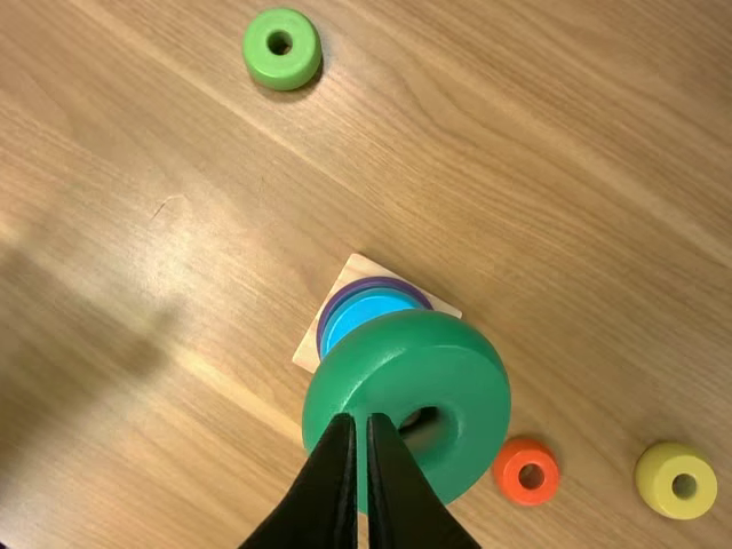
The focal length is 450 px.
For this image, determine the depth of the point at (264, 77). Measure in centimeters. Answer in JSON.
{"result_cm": 29.5}
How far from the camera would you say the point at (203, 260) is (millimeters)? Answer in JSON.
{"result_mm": 310}
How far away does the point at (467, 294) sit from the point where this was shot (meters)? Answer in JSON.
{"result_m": 0.312}
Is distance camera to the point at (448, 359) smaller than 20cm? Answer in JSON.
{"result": true}
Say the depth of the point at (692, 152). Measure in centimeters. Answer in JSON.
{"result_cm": 31.3}
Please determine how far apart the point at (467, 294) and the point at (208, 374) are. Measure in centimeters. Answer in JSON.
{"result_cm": 18.9}
